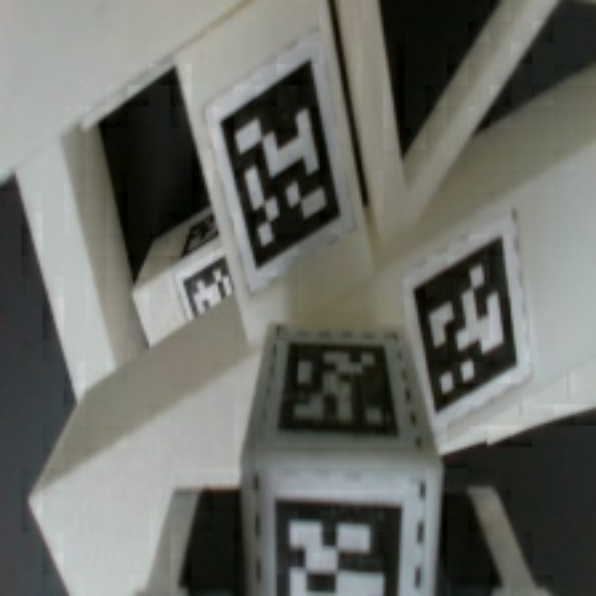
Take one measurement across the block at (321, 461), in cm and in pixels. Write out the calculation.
Physical span: about 3.0 cm
Edges: (243, 461), (437, 461)
Apparent span = 437 - 243 = 194 px
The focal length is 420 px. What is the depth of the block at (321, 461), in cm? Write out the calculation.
Depth = focal length * physical span / apparent span = 420 * 3.0 / 194 = 6.5 cm
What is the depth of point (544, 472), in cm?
21.1
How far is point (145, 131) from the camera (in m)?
0.192
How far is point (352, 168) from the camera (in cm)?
9.4
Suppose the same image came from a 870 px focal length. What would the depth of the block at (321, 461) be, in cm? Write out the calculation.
Depth = focal length * physical span / apparent span = 870 * 3.0 / 194 = 13.5 cm
